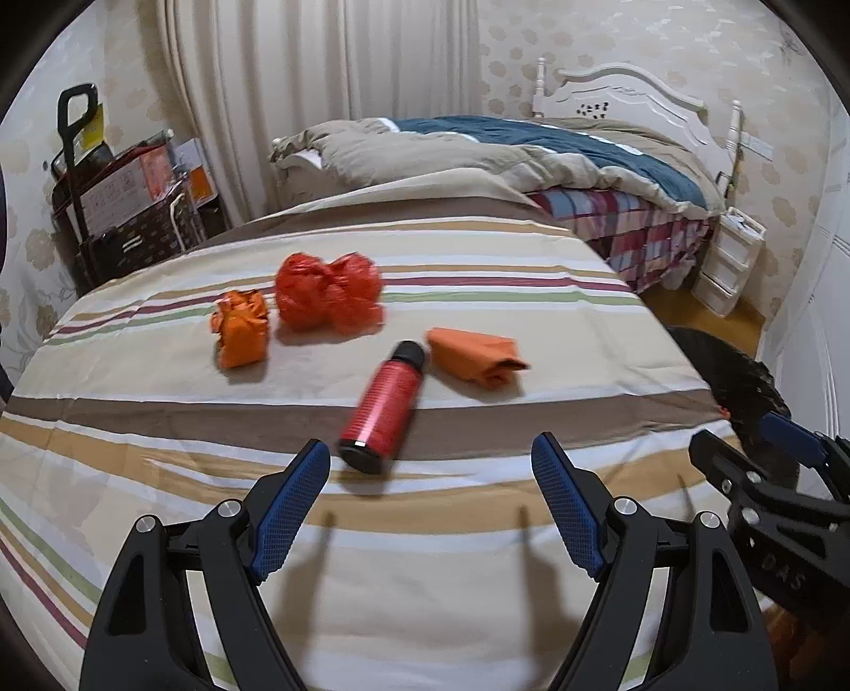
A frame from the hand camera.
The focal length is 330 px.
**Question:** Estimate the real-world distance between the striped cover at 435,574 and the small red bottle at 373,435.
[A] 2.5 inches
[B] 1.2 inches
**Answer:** A

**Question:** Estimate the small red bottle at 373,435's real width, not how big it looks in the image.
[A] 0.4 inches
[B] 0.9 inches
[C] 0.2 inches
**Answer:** B

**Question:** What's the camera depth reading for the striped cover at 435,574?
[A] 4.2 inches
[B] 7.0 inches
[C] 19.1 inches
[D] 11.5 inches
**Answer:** A

